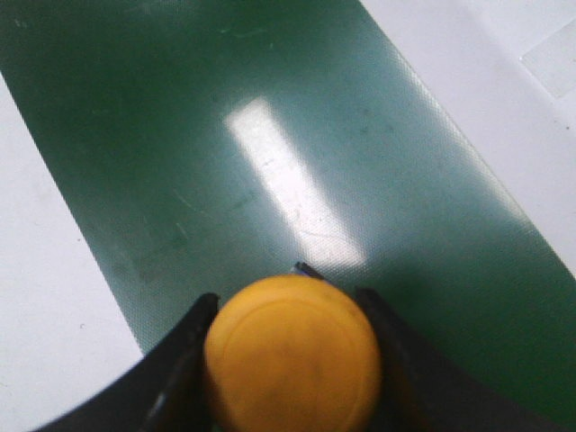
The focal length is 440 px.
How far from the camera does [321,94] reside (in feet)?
0.597

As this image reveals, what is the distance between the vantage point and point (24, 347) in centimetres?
25.5

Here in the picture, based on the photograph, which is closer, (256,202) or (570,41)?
(256,202)

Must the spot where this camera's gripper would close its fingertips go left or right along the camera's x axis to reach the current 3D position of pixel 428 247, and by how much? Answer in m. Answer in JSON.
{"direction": "right", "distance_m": 0.051}

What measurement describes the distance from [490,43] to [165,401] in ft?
0.834

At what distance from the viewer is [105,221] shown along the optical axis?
18.5cm

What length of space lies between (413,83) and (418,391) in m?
0.136

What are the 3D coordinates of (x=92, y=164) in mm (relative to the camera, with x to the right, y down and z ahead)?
(-82, -18, 190)

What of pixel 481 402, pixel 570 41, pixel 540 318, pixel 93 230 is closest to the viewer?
pixel 481 402

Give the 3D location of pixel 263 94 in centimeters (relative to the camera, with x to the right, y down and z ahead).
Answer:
(-0.9, -4.7, 18.5)

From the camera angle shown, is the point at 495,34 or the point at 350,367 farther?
the point at 495,34

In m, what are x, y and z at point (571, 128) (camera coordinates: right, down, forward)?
(0.151, -0.041, 0.236)

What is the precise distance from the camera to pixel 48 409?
0.810 ft

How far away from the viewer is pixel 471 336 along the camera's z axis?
158 millimetres

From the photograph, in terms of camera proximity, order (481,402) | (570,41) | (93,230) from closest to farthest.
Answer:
1. (481,402)
2. (93,230)
3. (570,41)

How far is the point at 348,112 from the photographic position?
0.179 meters

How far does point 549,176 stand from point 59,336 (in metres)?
0.280

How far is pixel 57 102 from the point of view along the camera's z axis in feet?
0.648

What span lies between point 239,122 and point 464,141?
0.089m

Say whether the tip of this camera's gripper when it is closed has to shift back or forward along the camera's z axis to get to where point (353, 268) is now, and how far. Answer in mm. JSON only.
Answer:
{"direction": "forward", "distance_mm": 52}

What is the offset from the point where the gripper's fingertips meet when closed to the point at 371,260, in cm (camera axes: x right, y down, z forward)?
(3.0, -1.1, 5.1)

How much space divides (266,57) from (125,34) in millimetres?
66

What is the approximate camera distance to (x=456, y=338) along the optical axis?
158 mm

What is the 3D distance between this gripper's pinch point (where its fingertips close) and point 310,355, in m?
0.031

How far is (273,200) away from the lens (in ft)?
0.581

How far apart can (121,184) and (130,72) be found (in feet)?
0.165

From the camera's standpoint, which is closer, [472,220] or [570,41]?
[472,220]
